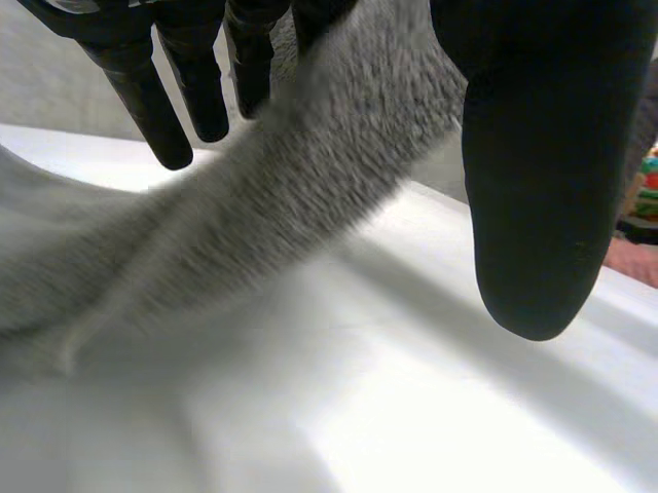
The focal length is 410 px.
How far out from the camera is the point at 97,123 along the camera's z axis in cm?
60.3

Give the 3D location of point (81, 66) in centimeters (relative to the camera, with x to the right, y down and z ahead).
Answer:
(-35.0, -26.0, 56.4)

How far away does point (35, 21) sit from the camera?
0.52 meters

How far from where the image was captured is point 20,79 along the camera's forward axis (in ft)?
1.76

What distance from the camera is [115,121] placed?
0.61 meters

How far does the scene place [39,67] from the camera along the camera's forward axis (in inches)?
21.31

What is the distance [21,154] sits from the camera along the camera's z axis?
0.45 m

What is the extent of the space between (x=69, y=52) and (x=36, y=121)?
0.11 meters

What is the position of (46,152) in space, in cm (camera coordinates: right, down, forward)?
(-34.1, -11.8, 48.2)

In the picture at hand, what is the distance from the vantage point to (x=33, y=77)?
54.3cm

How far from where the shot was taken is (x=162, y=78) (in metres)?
0.62

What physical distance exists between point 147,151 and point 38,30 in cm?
19.4

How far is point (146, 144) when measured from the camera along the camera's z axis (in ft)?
2.09

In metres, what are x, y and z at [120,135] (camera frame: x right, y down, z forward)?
(-0.326, -0.180, 0.626)
